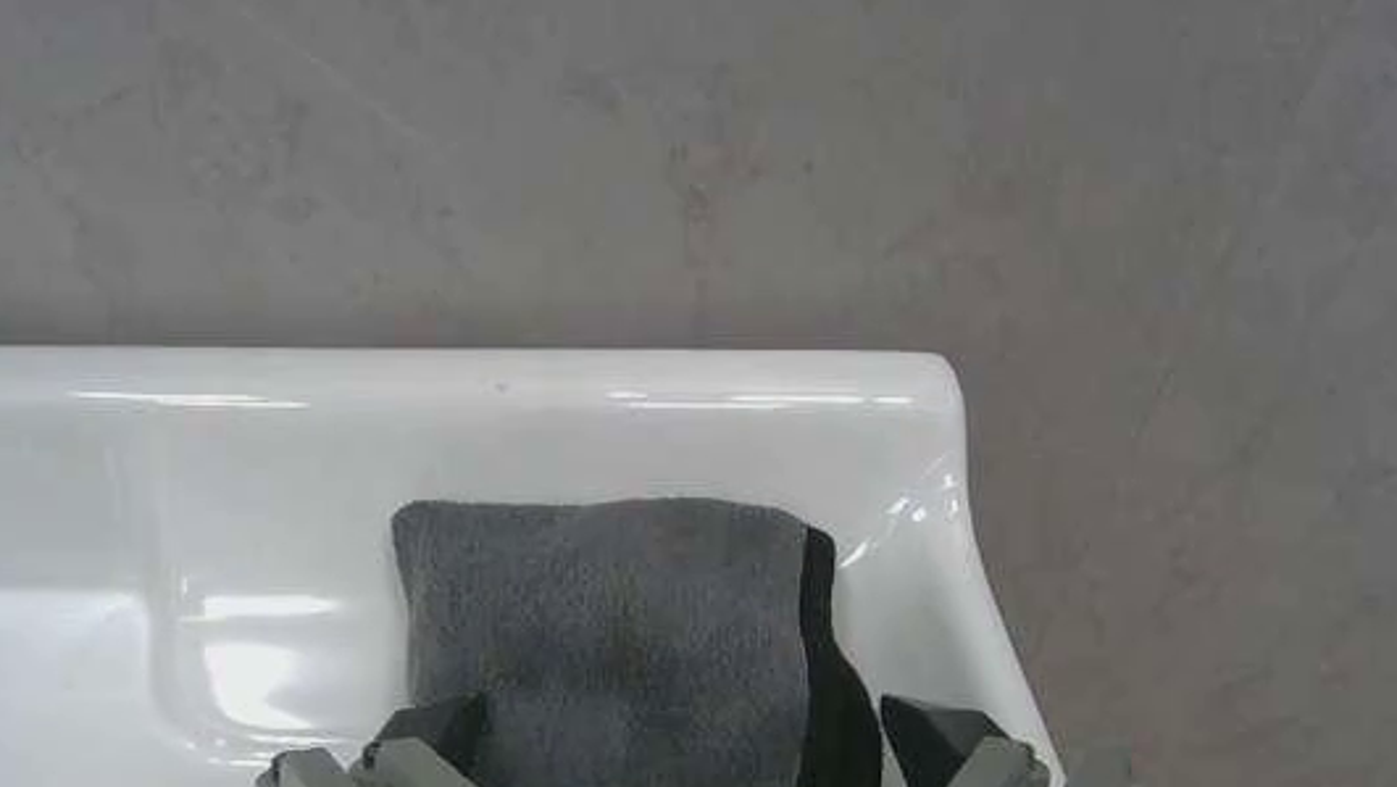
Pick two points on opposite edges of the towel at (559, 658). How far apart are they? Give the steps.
True size ≈ 9.6 cm
Endpoints: (407, 660), (839, 655)
Apparent size = √((839 - 407)² + (660 - 655)²) = 432 px
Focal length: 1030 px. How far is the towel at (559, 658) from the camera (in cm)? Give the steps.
Distance from the camera = focal length × true size / apparent size = 1030 × 9.6 / 432 = 22.9 cm
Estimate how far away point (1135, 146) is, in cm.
26.6
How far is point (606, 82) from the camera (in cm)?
24.2
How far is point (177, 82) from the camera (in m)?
0.233
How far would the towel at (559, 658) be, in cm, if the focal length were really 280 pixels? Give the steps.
Distance from the camera = focal length × true size / apparent size = 280 × 9.6 / 432 = 6.2 cm
